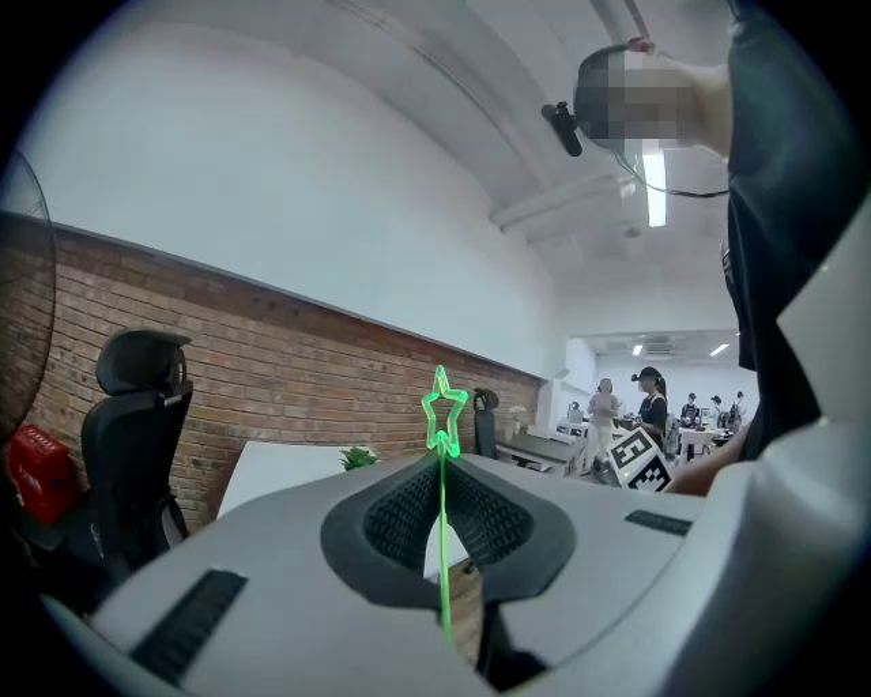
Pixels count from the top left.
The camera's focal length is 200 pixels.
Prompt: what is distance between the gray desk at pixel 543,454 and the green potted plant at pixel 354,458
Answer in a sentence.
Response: The green potted plant at pixel 354,458 lies at a distance from the gray desk at pixel 543,454 of about 54.8 in.

